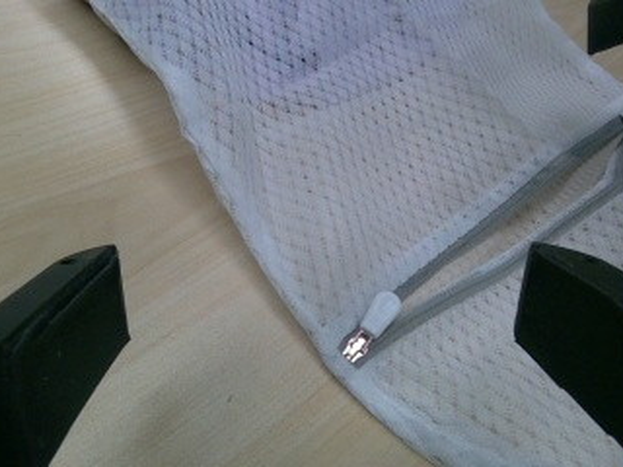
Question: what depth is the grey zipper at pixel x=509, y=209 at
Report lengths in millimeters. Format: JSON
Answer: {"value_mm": 216}

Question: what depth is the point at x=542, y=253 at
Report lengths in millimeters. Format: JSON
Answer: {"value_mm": 88}

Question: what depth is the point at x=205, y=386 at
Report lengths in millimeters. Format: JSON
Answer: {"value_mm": 147}

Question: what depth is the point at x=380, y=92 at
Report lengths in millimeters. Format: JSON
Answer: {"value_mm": 229}

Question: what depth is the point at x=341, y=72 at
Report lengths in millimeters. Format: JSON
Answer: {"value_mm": 228}

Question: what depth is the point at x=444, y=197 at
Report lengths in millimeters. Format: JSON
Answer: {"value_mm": 210}

